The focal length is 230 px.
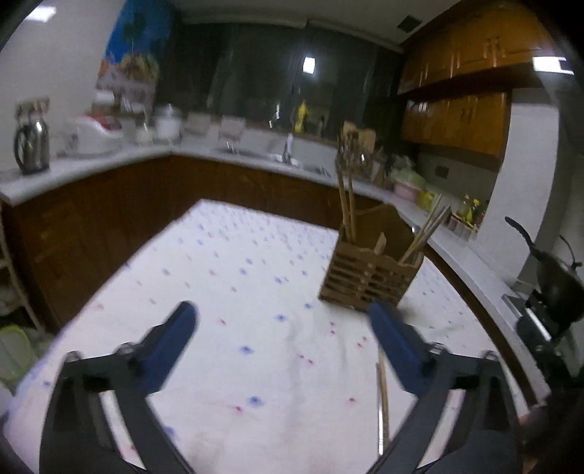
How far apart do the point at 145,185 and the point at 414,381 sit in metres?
1.427

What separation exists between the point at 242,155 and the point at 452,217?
151.6 cm

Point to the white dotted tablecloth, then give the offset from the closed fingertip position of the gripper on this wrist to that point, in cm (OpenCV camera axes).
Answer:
[237,292], offset (-6.9, 4.9, 21.8)

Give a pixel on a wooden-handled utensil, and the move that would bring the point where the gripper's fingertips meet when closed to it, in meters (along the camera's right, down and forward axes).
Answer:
(383, 397), offset (0.130, 0.166, 0.081)

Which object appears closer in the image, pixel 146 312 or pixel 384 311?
pixel 384 311

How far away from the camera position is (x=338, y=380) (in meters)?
0.236

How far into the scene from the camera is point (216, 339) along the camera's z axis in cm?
25.6

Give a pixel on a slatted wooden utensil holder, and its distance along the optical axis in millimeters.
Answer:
(369, 272), 336 millimeters

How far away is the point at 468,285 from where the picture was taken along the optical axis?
1.607 feet

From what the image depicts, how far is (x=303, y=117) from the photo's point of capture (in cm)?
162.3

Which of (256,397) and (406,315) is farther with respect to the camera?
(406,315)

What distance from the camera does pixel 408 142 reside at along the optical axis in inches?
68.84

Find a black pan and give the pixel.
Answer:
[555, 277]

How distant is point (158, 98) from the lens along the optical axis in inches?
67.83

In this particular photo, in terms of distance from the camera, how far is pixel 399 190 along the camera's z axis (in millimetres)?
1587

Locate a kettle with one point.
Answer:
[31, 146]

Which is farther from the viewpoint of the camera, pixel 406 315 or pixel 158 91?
pixel 158 91

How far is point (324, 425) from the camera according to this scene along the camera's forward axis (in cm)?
17.7

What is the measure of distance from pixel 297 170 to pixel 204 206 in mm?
872

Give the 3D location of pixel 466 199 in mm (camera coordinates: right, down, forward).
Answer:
(1127, -247, 1013)

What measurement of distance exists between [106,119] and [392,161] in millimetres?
1886

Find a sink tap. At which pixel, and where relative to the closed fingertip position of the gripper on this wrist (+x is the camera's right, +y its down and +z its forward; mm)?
(288, 148), offset (59, -737, 1502)

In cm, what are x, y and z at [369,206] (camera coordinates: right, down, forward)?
(55.8, -20.9, 134.7)
